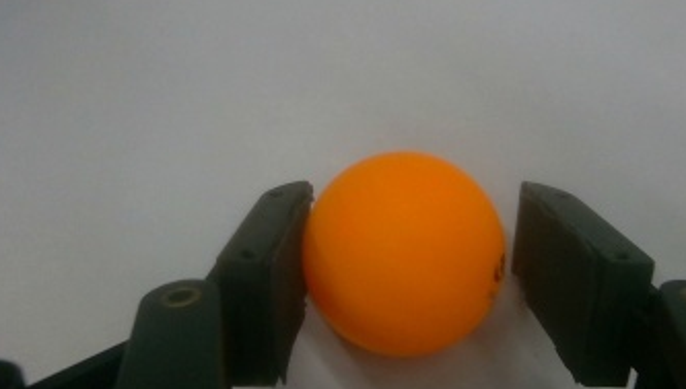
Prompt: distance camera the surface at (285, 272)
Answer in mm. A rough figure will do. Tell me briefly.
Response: Relative to the camera, the surface at (285, 272) sits at a depth of 74 millimeters.

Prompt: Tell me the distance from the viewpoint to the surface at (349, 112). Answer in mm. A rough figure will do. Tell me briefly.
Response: The surface at (349, 112) is at a depth of 138 millimeters.

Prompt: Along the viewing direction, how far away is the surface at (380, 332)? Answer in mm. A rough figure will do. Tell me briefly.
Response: Looking through the camera, the surface at (380, 332) is about 84 millimeters away.

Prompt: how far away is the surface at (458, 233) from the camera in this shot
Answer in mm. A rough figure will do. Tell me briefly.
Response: The surface at (458, 233) is at a depth of 75 millimeters.

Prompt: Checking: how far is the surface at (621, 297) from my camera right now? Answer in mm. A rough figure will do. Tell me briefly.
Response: In camera coordinates, the surface at (621, 297) has a depth of 64 millimeters.

